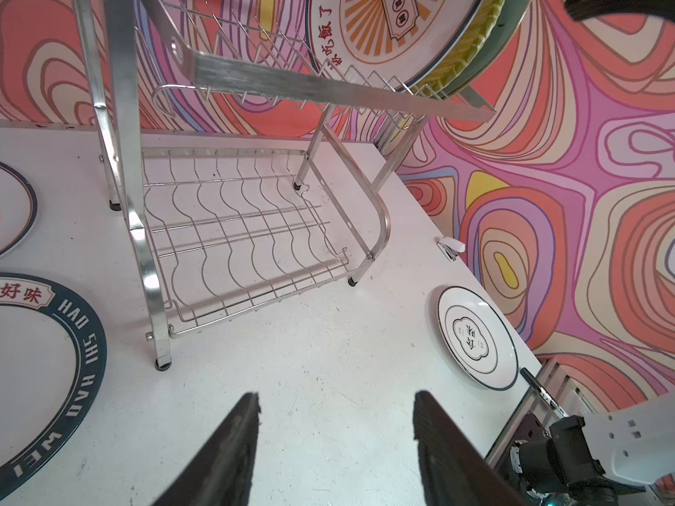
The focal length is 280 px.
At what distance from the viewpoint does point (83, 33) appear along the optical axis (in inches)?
9.78

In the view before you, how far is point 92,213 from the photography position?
38.4 centimetres

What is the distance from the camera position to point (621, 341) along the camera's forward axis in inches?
22.81

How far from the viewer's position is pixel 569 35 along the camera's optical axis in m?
0.552

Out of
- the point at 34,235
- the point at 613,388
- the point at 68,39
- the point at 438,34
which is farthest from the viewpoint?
the point at 613,388

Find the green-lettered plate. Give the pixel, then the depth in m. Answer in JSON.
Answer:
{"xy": [74, 350], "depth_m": 0.292}

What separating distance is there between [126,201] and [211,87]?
0.151 m

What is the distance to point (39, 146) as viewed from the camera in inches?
15.88

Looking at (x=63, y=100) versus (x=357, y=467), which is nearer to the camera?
(x=357, y=467)

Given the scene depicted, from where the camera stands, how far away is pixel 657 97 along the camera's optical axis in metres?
0.483

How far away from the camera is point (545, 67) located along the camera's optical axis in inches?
23.25

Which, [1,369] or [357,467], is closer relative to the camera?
[1,369]

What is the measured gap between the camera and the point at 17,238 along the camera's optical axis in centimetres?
31.7

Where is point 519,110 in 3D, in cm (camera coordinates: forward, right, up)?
(63.8, 41.2, 30.2)

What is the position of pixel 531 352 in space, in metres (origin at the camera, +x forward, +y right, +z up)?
(0.649, 0.442, -0.212)

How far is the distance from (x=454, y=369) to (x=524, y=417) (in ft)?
0.489

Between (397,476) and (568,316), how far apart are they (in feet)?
1.751

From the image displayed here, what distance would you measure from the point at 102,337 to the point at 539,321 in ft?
2.739
